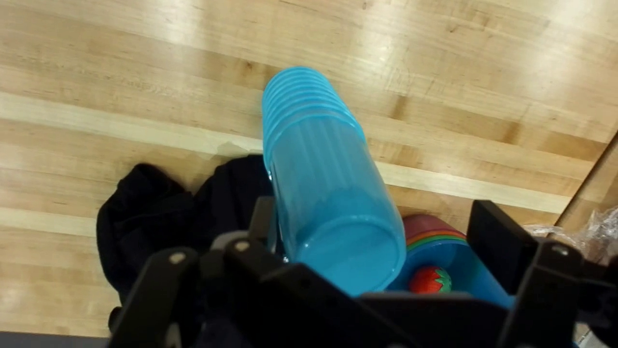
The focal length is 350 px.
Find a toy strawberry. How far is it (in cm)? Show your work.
Location: (430, 280)
Opposite edges: (409, 281), (450, 278)
Apparent size = sqrt((450 - 409)^2 + (281 - 278)^2) = 41 px
Real size ≈ 4.8 cm
Distance = focal length * real size / apparent size = 350 * 4.8 / 41 = 41.0 cm
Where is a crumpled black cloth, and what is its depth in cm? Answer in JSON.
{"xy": [154, 217], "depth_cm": 33.6}
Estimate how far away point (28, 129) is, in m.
0.34
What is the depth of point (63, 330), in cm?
47.2
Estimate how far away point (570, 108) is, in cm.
39.6
